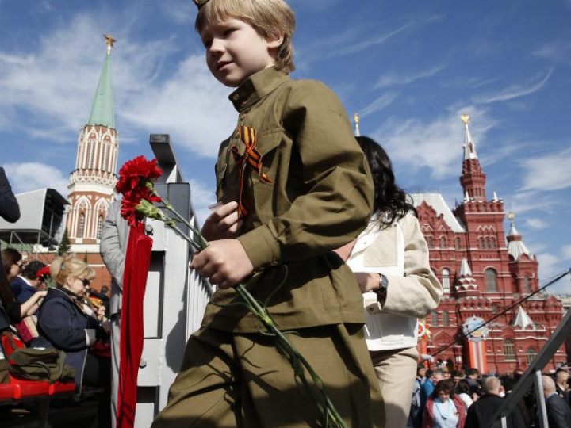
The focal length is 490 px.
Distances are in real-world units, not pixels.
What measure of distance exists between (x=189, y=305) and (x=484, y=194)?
56.3 meters

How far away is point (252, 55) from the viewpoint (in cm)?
162

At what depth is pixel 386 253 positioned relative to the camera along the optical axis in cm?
247

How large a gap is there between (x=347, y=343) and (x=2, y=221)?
132 feet

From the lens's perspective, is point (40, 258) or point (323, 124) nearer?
point (323, 124)

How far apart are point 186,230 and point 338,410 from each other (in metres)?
2.20

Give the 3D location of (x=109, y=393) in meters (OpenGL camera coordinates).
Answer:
(-1.51, -1.55, -4.18)

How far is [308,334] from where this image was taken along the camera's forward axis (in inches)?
50.8

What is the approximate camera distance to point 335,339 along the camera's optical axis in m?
1.32

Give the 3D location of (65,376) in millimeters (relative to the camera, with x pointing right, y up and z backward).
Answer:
(-1583, -1166, -3475)

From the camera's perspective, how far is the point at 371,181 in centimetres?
139

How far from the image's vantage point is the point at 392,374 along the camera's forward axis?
2.22m

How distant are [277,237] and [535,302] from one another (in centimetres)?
5458

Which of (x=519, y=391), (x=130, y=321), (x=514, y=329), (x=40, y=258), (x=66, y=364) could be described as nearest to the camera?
(x=130, y=321)

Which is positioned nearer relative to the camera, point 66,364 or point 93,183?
point 66,364

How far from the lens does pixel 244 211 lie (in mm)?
1447

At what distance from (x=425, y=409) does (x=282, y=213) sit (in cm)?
848

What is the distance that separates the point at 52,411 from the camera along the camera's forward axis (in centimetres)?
405

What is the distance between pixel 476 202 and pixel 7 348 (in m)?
55.2

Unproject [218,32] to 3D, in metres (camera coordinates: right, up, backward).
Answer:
(-0.22, 0.60, -1.61)

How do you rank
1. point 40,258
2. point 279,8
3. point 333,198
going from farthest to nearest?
point 40,258
point 279,8
point 333,198

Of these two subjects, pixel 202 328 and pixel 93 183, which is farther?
pixel 93 183

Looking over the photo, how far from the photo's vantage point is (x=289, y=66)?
1.76m
